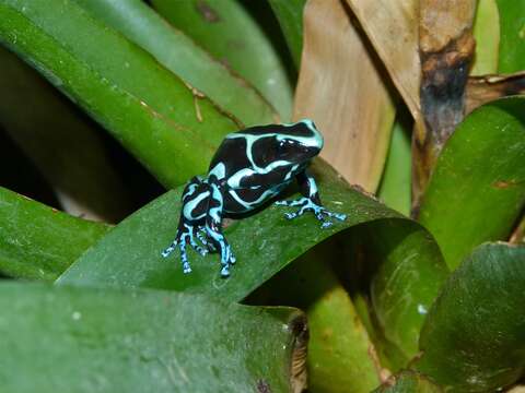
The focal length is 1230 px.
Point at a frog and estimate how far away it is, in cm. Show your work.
Location: (249, 187)
Edge pixels: (162, 252), (319, 132)
Apparent size = √((319 - 162)² + (252 - 132)²) = 198 px
Actual size ≈ 3.3 cm
Depth = focal length · actual size / apparent size = 1230 · 3.3 / 198 = 20.5 cm
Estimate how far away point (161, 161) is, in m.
0.202
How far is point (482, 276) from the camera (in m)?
0.177
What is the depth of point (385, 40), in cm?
21.1
